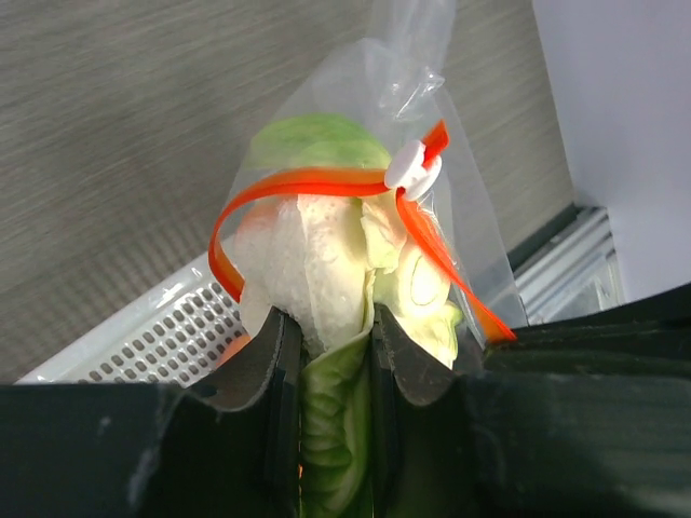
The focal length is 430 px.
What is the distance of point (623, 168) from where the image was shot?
562 millimetres

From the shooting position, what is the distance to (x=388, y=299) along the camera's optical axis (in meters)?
0.143

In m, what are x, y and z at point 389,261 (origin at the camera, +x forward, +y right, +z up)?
(0.137, 0.014, 0.000)

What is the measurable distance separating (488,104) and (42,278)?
1.531 ft

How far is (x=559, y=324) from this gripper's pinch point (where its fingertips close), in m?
0.095

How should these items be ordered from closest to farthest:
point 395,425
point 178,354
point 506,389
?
point 506,389
point 395,425
point 178,354

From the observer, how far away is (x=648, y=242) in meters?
0.595

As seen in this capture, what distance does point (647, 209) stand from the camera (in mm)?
570

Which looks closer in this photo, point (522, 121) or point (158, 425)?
point (158, 425)

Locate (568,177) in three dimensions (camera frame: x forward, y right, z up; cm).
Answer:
(57.2, 30.2, 11.4)

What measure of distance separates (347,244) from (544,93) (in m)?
0.508

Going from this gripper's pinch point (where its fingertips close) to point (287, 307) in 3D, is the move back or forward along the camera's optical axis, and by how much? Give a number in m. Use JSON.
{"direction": "back", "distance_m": 0.025}

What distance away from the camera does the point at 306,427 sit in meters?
0.106

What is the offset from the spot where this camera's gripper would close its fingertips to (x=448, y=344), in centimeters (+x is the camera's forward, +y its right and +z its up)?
(0.4, 4.0, -1.2)

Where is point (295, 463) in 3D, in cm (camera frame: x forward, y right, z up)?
(10.3, -1.2, -4.9)

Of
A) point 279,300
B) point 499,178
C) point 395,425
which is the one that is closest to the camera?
point 395,425

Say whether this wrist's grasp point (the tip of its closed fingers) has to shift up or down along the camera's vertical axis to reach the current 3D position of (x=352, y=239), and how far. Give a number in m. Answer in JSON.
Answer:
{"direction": "up", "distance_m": 0.025}

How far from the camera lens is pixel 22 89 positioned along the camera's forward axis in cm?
28.6

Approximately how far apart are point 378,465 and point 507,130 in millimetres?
494

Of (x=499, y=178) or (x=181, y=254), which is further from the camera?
(x=499, y=178)

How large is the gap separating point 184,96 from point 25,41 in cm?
10.3

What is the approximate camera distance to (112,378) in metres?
0.335

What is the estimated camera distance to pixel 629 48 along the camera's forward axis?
47.3cm

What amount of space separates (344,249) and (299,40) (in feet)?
1.019

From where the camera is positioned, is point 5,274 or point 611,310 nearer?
point 611,310

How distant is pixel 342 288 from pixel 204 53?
29.7 centimetres

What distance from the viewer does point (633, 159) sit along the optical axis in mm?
544
